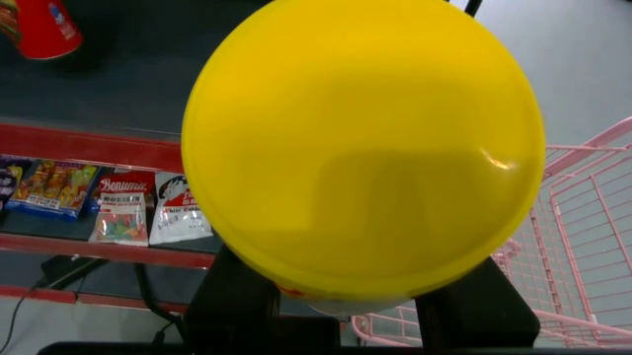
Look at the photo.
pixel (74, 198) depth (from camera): 73.1 cm
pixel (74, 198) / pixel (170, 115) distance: 52.5 cm
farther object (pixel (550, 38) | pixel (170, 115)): pixel (550, 38)
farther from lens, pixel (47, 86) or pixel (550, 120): pixel (550, 120)
